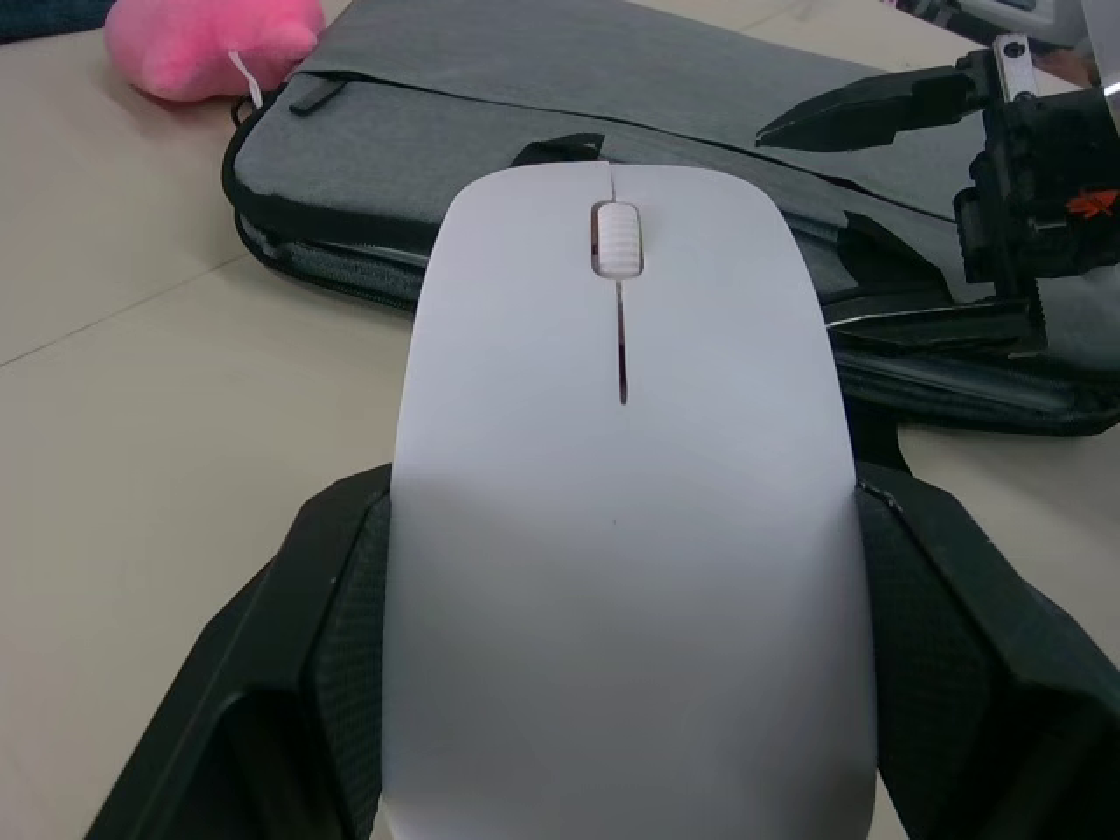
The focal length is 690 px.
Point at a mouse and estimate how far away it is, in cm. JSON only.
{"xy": [627, 643], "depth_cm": 7.2}
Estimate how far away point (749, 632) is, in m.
0.072
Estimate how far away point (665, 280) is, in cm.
9.1
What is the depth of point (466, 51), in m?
0.332
